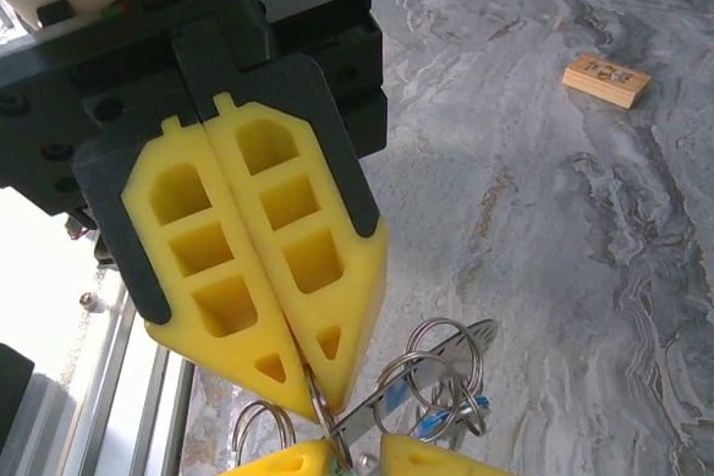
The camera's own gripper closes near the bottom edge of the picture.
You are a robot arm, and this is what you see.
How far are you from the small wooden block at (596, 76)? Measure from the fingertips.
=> Measured at the fingertips, my distance to the small wooden block at (596, 76) is 40.4 cm.
